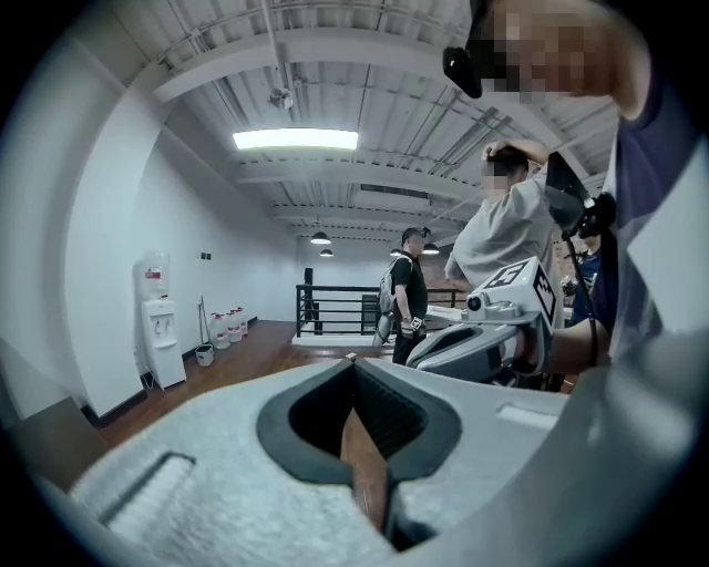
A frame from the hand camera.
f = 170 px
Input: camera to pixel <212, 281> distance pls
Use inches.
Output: 81.4 inches
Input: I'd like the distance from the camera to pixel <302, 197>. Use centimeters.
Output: 365.1 centimeters
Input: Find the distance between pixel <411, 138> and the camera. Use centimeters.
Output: 174.5 centimeters
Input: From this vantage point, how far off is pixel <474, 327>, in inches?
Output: 5.9 inches
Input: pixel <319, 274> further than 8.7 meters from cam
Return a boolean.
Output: false
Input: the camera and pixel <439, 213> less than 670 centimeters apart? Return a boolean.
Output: true
